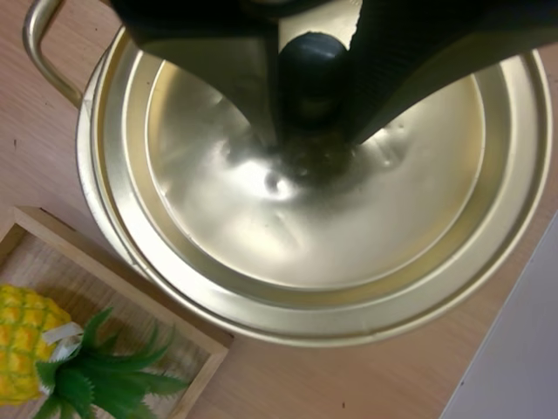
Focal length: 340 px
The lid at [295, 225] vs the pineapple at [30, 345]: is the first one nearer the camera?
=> Yes.
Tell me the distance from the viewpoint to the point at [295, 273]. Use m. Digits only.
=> 0.137
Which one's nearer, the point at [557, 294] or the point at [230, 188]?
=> point at [230, 188]
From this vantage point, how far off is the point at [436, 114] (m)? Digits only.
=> 0.139
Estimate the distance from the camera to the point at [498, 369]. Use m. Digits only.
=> 0.221
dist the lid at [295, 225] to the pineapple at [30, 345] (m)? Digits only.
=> 0.147
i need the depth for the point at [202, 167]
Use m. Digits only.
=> 0.141
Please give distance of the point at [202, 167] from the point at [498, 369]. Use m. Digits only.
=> 0.230
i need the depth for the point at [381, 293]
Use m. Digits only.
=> 0.133
